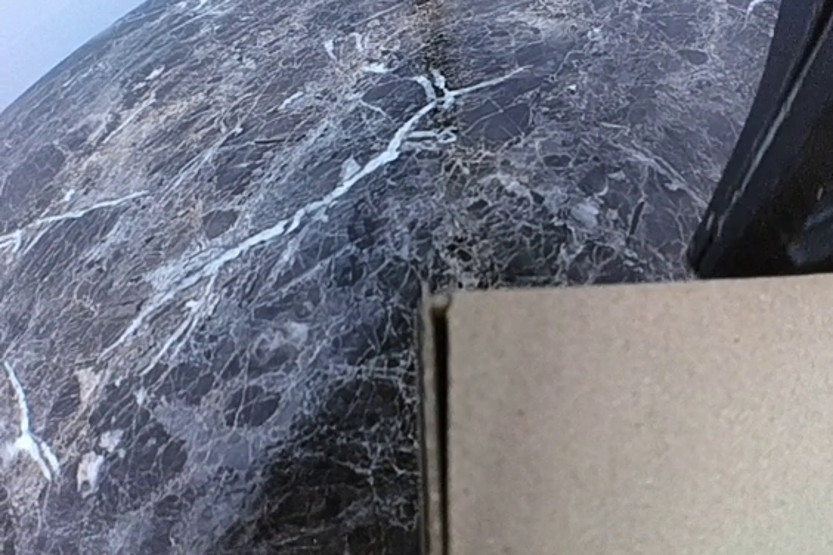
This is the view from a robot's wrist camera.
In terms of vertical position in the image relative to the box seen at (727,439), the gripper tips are further down.
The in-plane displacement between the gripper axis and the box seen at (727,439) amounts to 2.3 cm right and 5.3 cm up.
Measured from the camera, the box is 4.2 cm away.
